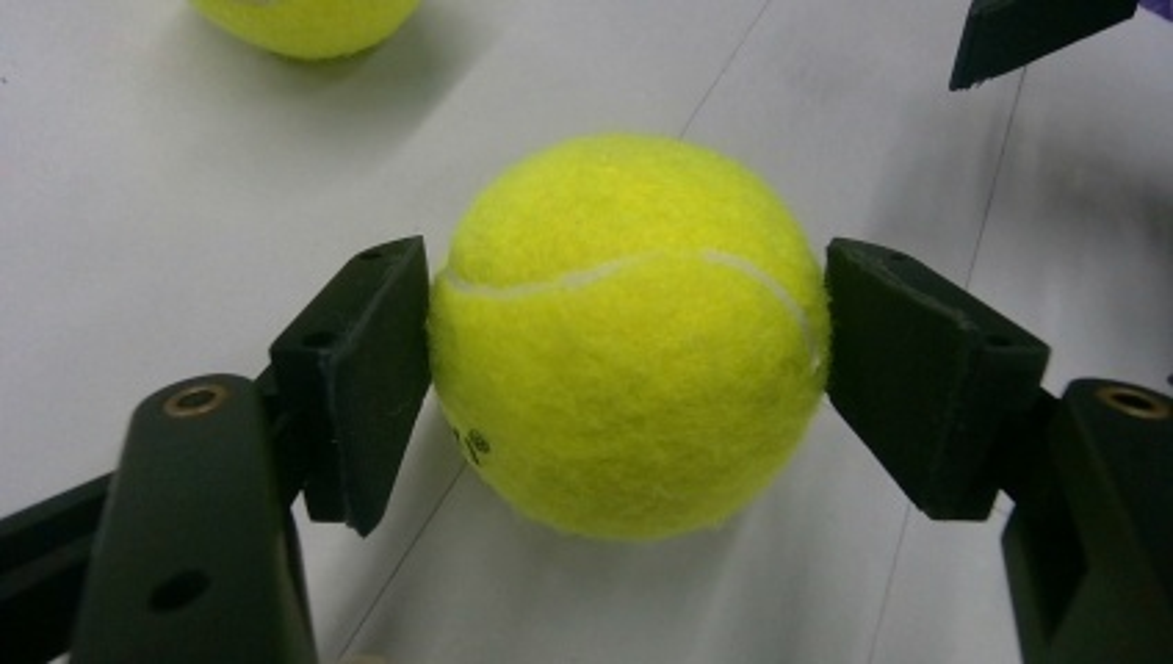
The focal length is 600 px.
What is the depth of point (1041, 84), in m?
0.225
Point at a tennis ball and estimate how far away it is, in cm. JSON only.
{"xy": [629, 325], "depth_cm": 6.6}
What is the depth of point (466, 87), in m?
0.163
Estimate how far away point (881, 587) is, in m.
0.131
